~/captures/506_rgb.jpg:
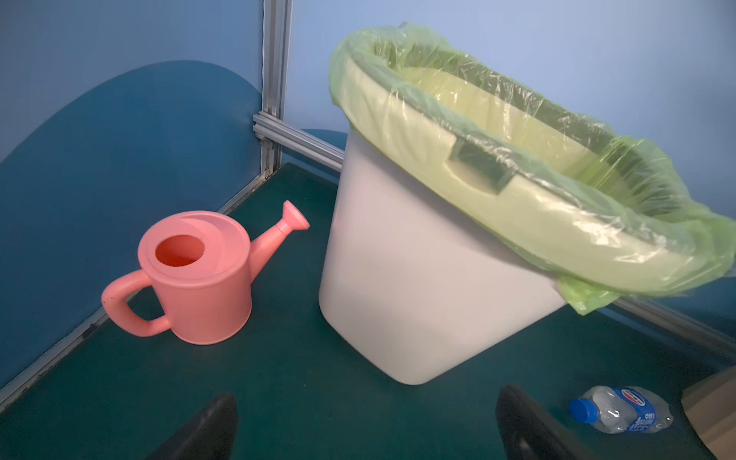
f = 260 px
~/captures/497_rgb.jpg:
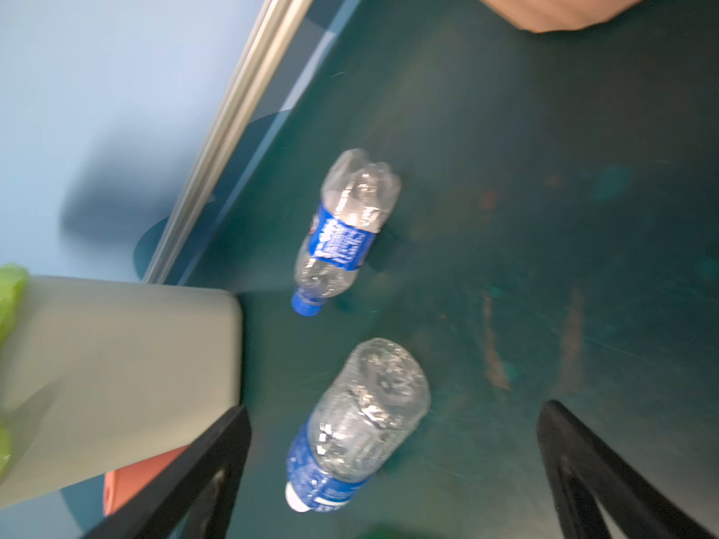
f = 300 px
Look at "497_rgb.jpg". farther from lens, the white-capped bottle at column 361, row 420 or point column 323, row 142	Point column 323, row 142
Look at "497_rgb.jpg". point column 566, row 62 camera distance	16.6 cm
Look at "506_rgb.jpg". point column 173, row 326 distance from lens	28.5 cm
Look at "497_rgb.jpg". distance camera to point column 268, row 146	49.6 cm
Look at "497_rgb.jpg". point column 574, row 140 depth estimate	16.2 cm
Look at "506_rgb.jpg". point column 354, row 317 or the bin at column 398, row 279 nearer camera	The bin at column 398, row 279
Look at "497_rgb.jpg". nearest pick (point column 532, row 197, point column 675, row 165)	Point column 675, row 165
